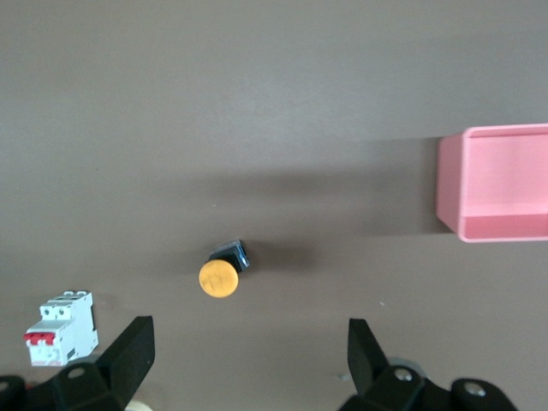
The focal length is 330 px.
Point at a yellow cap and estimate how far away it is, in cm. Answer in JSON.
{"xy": [217, 273], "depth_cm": 32.5}
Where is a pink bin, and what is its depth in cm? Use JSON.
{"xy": [491, 167], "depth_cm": 37.2}
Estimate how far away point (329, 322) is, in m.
0.415
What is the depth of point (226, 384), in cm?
43.7
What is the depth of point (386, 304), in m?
0.408
